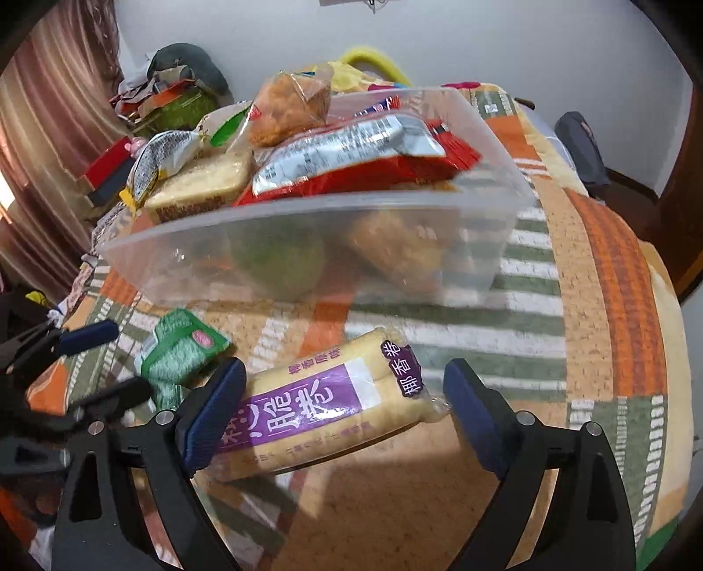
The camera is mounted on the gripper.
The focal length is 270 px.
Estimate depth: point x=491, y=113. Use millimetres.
392 mm
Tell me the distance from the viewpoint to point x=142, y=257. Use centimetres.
12.8 cm
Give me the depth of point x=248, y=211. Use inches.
3.8 in
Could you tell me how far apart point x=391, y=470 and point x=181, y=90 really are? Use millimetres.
1842 mm
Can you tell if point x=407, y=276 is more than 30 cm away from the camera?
No
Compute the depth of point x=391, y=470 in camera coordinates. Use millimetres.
95 mm
